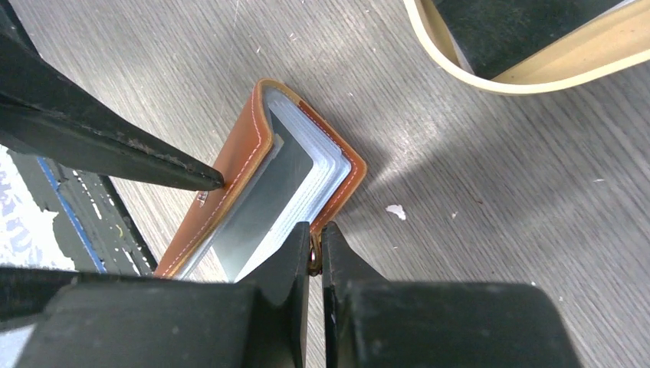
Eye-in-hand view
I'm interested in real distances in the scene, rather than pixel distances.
The spot at pixel (202, 135) lies at a distance from the spot at pixel (50, 223) of about 0.218 metres.
From where the picture was taken, the spot at pixel (546, 188) is about 0.137 metres away.
Measured from the camera, the spot at pixel (232, 317) is 0.033 metres away.
As for the spot at pixel (163, 62) and the spot at pixel (50, 223), the farther away is the spot at pixel (50, 223).
The distance between the lens and the spot at pixel (509, 108) is 0.137 metres.
Judging by eye, the spot at pixel (202, 135) is 0.214 metres from the camera.
In camera coordinates, the spot at pixel (607, 202) has a depth of 0.129 metres.
